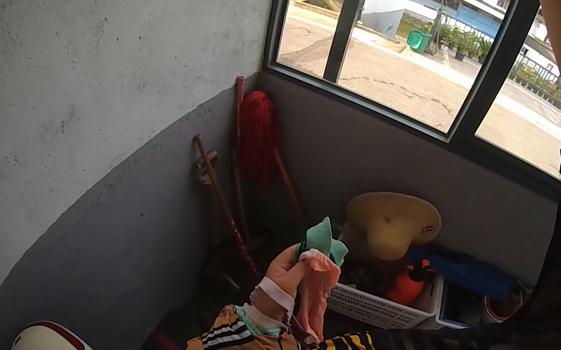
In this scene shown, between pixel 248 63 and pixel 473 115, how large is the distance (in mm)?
785

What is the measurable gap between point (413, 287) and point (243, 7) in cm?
129.3

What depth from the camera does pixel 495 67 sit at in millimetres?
562

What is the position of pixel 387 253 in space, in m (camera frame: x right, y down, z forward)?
(0.400, 0.319, 0.980)

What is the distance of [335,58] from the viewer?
88.4 cm

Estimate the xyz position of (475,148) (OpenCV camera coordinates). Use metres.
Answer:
(0.632, -0.072, 0.731)

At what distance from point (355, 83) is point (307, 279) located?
3.45 meters

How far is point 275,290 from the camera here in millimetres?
334

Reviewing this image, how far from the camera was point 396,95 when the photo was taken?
324.9 centimetres

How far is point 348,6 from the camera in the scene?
0.75 metres

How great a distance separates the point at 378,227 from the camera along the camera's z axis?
3.319ft

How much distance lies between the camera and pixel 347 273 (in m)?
1.27

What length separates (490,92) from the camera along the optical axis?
1.998 ft

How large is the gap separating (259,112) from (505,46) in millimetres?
841

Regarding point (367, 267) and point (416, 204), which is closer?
point (416, 204)

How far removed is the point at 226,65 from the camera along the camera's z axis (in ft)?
2.64

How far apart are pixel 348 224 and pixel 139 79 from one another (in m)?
0.99

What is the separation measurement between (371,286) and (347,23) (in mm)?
1257

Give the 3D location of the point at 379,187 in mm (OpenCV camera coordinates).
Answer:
(454, 65, 1219)
